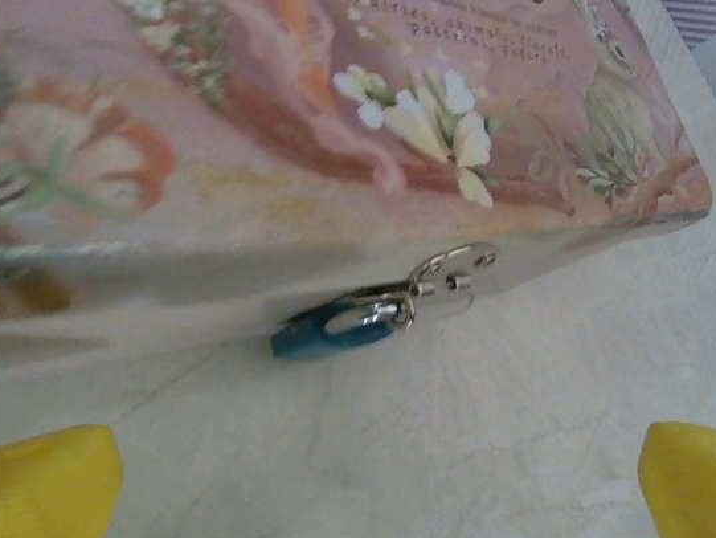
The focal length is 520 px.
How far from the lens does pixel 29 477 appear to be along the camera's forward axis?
0.07 metres

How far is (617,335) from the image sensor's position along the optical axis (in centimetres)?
25.8

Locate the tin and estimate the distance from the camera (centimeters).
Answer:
(356, 96), 8.9 centimeters

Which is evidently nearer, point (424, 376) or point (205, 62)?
point (205, 62)

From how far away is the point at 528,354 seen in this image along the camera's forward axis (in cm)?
21.8

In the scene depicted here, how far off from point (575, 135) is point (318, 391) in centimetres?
10.3

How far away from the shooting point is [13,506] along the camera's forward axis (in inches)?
2.75

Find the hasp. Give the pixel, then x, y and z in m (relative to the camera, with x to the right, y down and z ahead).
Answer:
(455, 265), at (0.021, -0.001, 0.109)

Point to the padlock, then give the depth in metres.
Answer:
[336,330], 0.118 metres

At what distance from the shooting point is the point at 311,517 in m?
0.15

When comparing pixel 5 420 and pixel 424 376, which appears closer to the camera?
pixel 5 420

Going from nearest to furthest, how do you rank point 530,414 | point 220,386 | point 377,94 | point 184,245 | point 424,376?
point 184,245 → point 377,94 → point 220,386 → point 424,376 → point 530,414

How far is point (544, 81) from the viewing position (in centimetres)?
12.7

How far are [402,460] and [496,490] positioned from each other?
0.138 ft

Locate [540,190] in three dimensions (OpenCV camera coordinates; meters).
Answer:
(0.039, -0.017, 0.110)

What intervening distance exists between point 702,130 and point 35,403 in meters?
0.51

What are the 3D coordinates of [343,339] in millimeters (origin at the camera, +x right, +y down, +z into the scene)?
(-3, 16, 120)

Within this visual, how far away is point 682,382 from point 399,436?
0.20m

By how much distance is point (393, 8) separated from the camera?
104mm

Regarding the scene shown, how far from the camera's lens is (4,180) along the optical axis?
5.5cm
